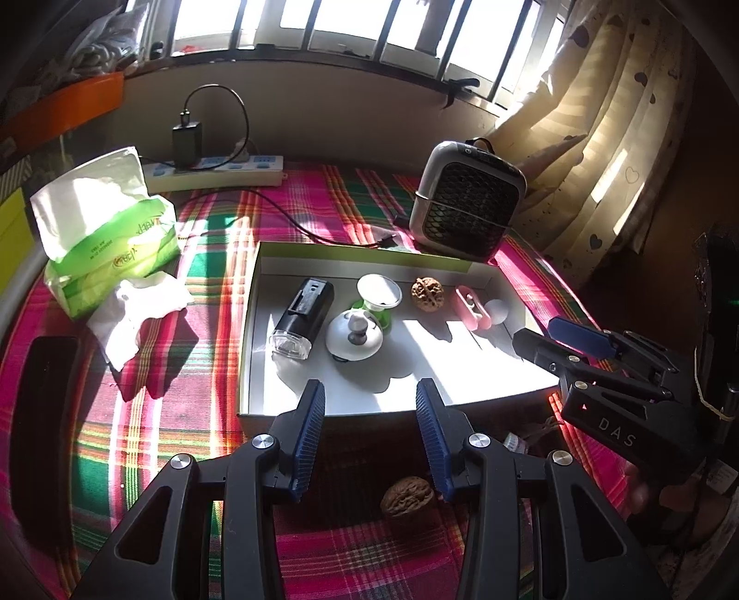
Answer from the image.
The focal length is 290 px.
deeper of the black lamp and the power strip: power strip
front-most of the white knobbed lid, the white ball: white knobbed lid
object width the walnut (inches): 1
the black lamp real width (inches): 1
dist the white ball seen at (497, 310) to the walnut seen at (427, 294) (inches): 3
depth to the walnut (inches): 9
